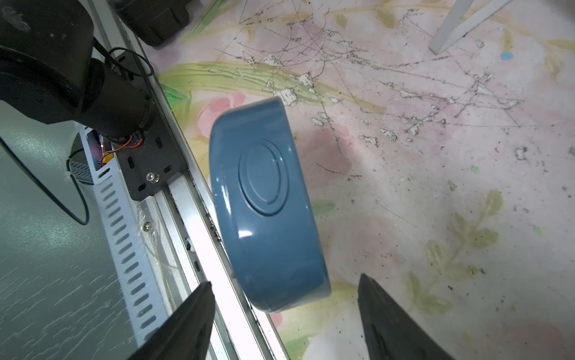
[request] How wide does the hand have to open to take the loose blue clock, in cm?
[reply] ~3.9 centimetres.
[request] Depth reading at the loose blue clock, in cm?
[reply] ~8.1 centimetres.
